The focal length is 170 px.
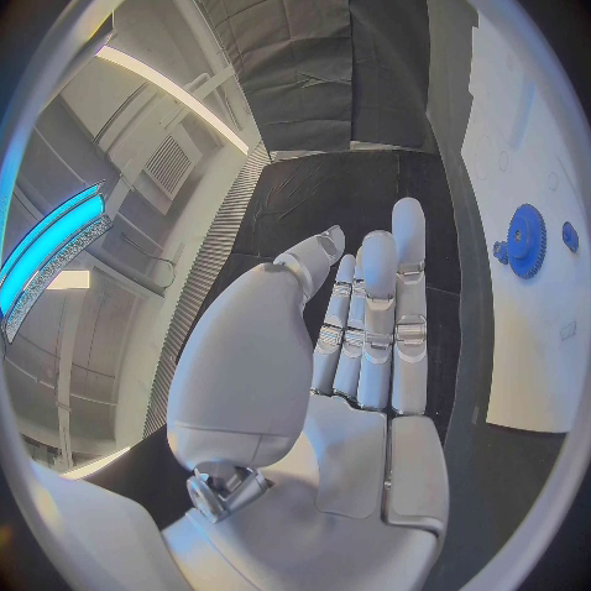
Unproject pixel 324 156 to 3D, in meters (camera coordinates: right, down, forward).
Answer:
(0.217, -0.846, 1.099)

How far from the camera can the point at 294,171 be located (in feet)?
3.875

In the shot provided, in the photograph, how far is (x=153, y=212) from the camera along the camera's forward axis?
155.2 cm

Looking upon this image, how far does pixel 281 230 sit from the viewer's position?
3.396ft

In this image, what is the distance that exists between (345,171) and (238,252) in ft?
2.843

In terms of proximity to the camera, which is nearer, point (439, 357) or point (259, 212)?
point (439, 357)

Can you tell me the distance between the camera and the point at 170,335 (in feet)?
3.989

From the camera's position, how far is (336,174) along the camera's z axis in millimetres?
991

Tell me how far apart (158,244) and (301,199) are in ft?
6.223

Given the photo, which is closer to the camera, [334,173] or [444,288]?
[444,288]

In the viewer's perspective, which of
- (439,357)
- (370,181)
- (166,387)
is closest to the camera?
(439,357)

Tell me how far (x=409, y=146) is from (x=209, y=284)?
1.651 meters

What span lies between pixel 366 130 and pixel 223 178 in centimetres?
161.7

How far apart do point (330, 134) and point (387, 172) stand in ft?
1.538

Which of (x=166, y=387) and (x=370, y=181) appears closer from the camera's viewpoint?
(x=370, y=181)

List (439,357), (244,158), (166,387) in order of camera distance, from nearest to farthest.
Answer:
(439,357), (166,387), (244,158)

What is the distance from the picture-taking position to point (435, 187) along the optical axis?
0.688 metres

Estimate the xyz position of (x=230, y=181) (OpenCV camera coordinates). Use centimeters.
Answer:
(-72.9, -102.4, 163.8)

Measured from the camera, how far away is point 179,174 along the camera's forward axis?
1644mm

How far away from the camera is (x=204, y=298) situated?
1.122 meters

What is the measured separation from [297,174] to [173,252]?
1498 millimetres

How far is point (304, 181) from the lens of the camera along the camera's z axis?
1.093m

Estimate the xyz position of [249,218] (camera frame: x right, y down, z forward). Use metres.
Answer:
(-0.360, -0.480, 1.223)
